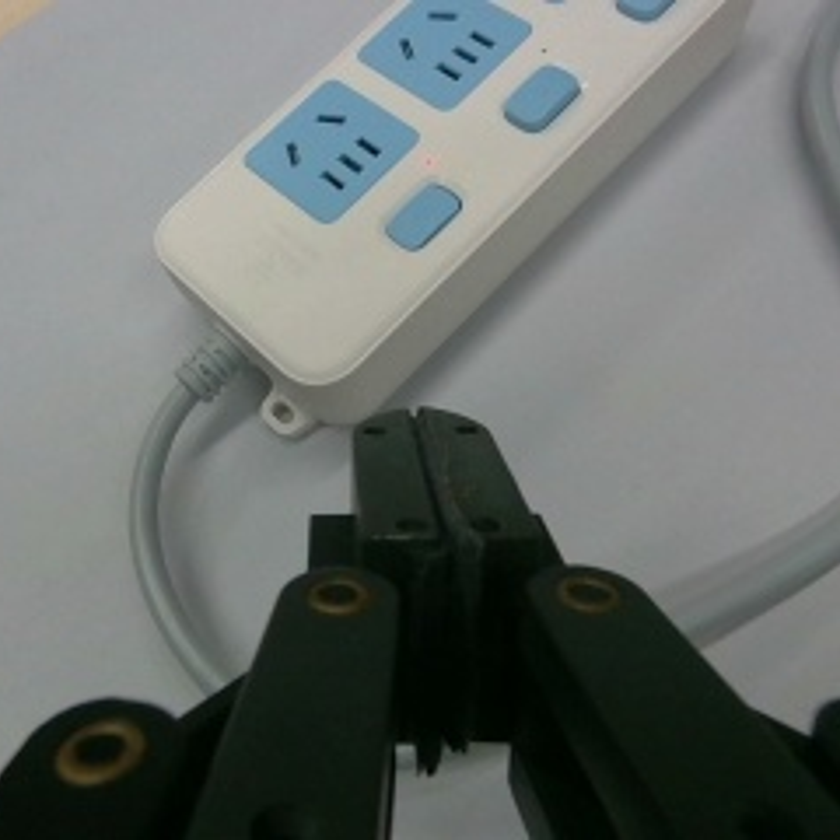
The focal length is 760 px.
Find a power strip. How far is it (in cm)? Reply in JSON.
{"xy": [435, 166], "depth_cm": 18.5}
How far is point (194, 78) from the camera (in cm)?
25.5
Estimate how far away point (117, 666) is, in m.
0.187
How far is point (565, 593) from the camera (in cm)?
7.4
